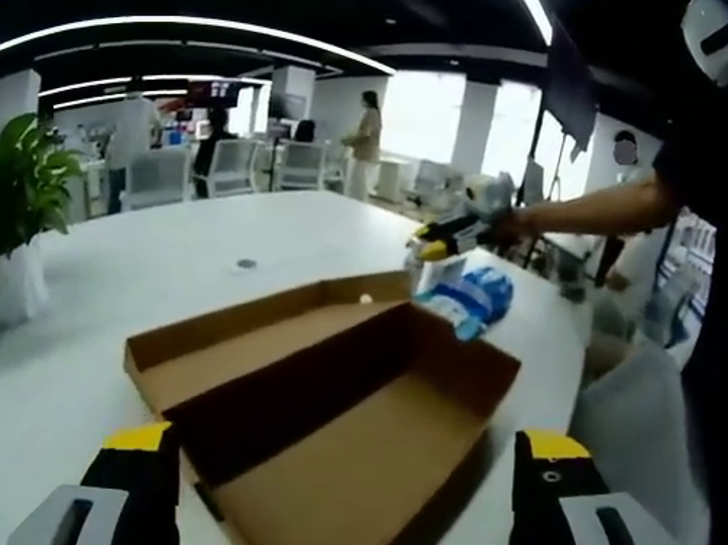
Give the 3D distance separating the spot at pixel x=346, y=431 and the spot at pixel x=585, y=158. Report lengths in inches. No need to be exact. That's roughly 177 inches.
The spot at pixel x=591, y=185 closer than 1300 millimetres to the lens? no
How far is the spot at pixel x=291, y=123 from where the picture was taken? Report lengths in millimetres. Approximately 3412 millimetres.
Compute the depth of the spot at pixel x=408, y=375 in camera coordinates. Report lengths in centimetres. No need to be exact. The depth is 37 centimetres.
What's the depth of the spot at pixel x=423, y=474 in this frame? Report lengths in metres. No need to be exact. Roughly 0.24 metres from the viewpoint.
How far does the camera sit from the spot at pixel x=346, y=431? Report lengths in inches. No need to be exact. It's roughly 11 inches from the lens.
